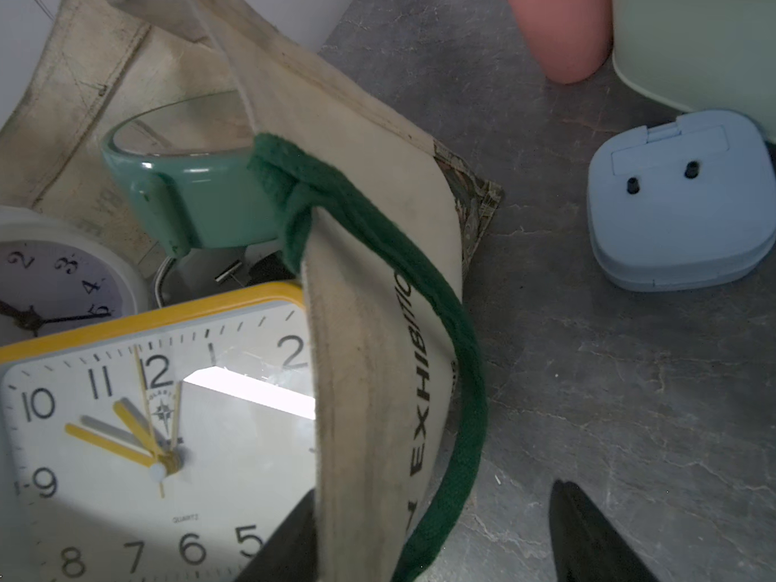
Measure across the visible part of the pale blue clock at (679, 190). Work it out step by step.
Physical size ≈ 9.2 cm
Endpoints: (666, 123), (699, 288)
Apparent size = √((699 − 666)² + (288 − 123)²) = 168 px
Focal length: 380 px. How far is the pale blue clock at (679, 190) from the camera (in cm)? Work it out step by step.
Distance from the camera = focal length × physical size ÷ apparent size = 380 × 9.2 ÷ 168 = 20.8 cm
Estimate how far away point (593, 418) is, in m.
0.227
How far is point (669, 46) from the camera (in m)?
0.218
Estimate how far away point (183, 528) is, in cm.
13.0
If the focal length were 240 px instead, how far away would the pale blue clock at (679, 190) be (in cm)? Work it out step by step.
Distance from the camera = focal length × physical size ÷ apparent size = 240 × 9.2 ÷ 168 = 13.1 cm
